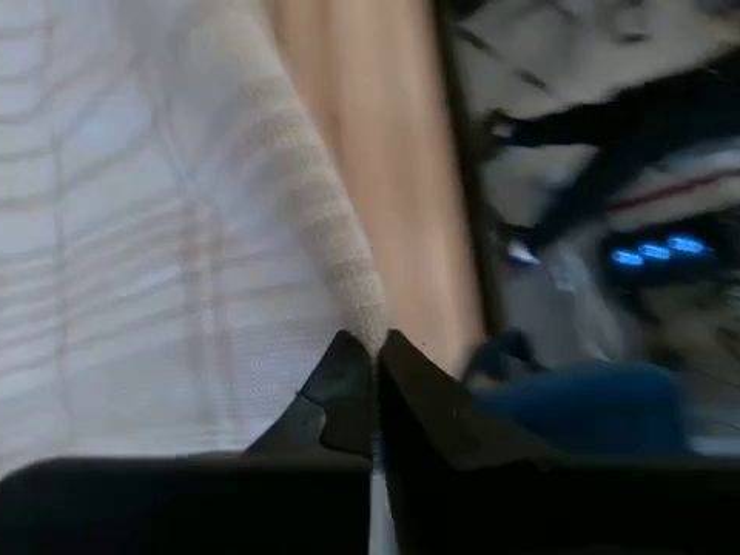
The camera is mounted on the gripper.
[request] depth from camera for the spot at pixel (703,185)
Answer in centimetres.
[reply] ~250.4 centimetres
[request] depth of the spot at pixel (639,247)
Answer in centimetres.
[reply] ~259.6 centimetres
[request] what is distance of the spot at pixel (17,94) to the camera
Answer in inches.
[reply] ~8.6 inches
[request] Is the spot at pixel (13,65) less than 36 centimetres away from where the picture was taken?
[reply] yep
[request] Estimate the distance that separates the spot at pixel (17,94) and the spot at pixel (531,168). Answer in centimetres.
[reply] ~238.0 centimetres
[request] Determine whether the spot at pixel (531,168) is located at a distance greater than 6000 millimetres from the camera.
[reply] nope
